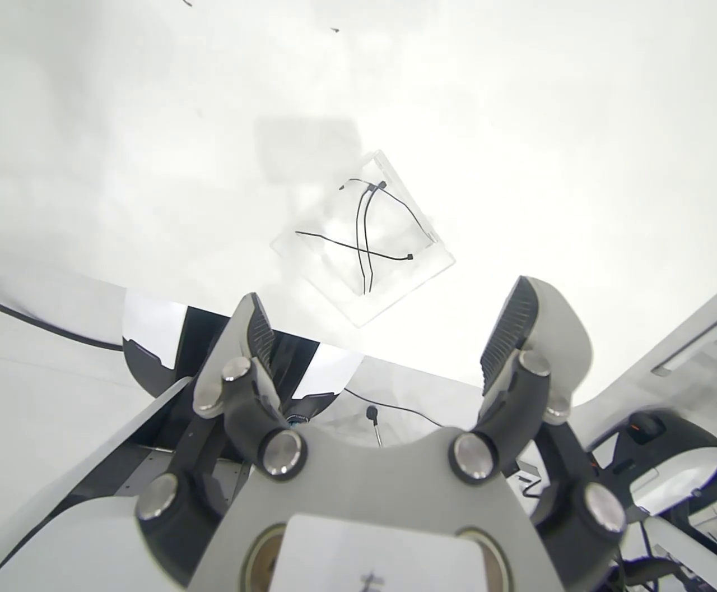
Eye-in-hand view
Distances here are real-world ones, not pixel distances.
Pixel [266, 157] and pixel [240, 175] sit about 25 millimetres from each other.
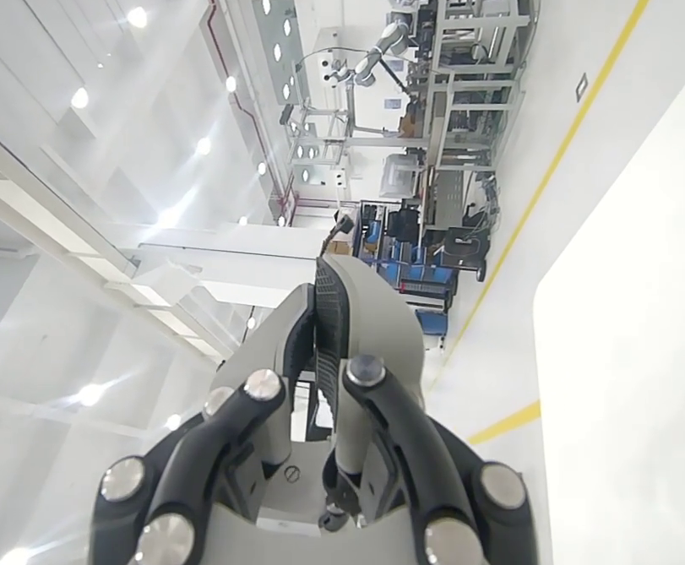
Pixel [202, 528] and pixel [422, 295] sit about 5568 millimetres from each other.
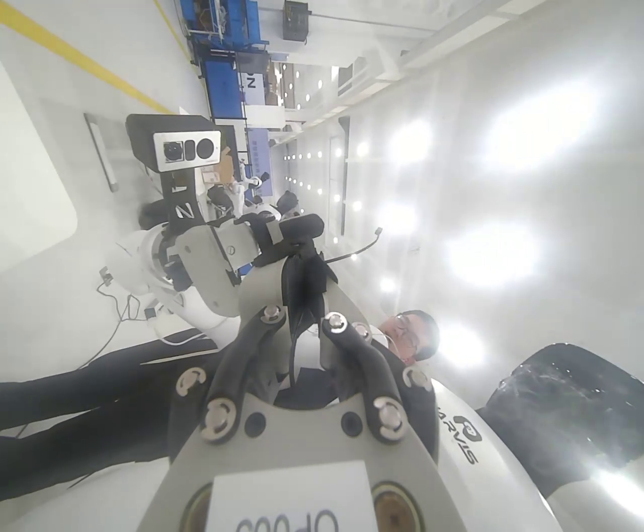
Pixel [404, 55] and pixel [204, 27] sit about 4015 millimetres from each other.
